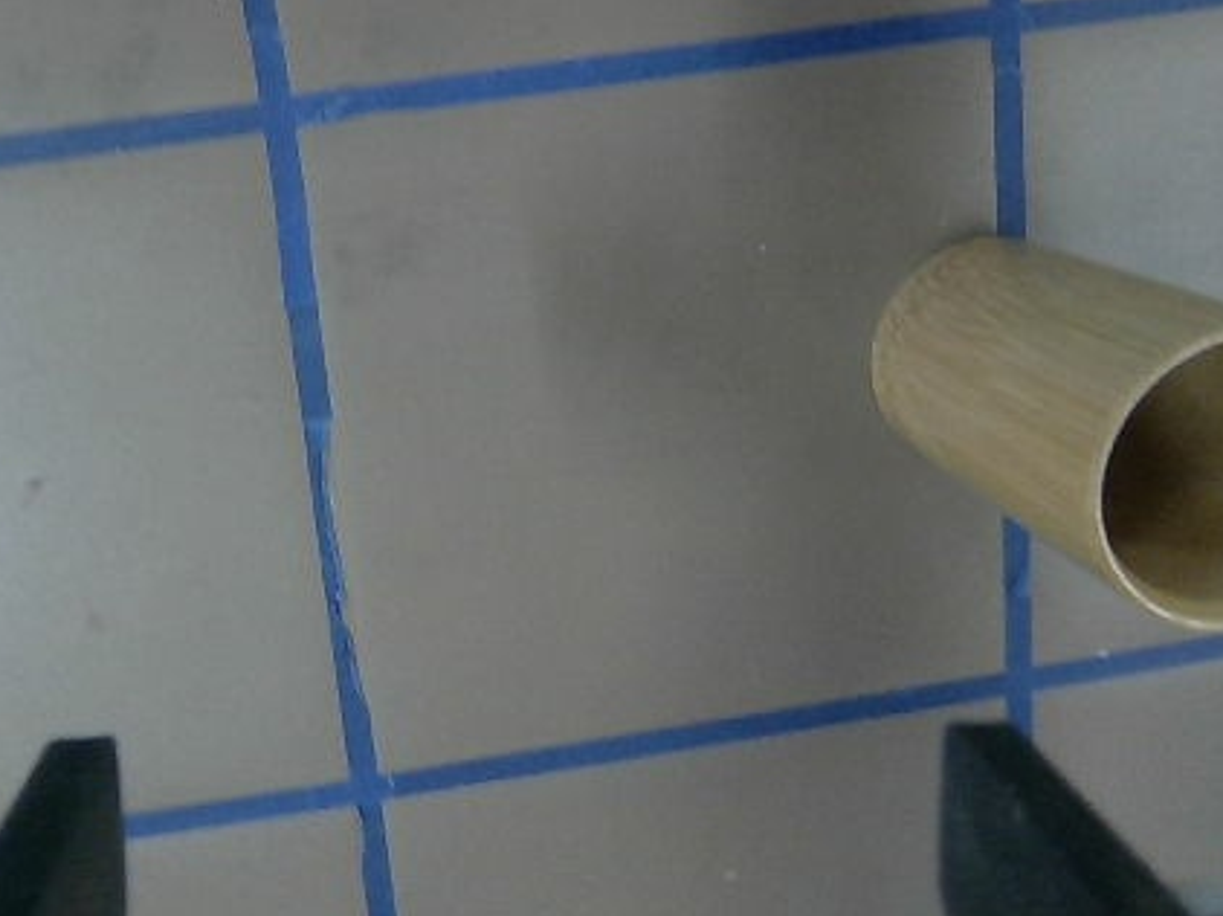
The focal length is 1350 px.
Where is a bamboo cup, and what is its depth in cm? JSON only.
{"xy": [1018, 360], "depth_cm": 37.2}
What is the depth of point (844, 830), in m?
0.491
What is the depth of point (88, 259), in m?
0.423
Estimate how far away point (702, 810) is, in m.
0.484
